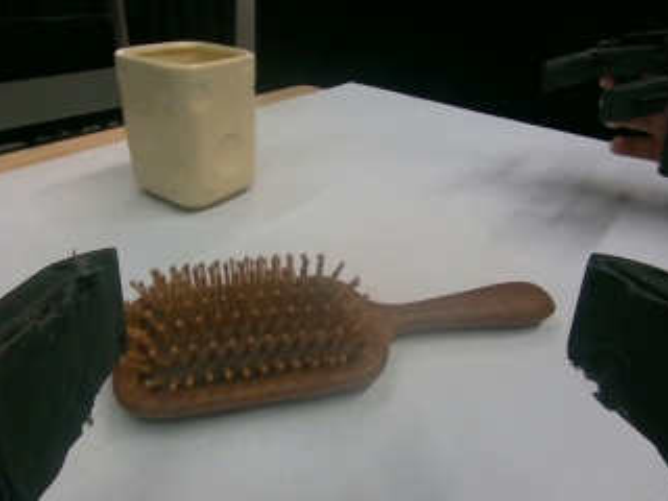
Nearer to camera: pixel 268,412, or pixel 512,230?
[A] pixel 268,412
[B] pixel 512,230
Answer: A
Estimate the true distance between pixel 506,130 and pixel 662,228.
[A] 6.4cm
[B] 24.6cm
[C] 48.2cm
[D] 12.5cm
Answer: B
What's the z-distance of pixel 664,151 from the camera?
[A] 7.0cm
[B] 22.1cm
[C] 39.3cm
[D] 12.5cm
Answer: C
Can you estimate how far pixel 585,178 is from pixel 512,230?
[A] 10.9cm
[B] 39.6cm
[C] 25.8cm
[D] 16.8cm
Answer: D
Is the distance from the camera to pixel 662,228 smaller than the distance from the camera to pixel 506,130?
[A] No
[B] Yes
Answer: B
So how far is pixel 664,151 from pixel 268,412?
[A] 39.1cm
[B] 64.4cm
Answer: A
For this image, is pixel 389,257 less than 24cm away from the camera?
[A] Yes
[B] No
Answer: B
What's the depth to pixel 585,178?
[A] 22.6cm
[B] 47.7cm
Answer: B
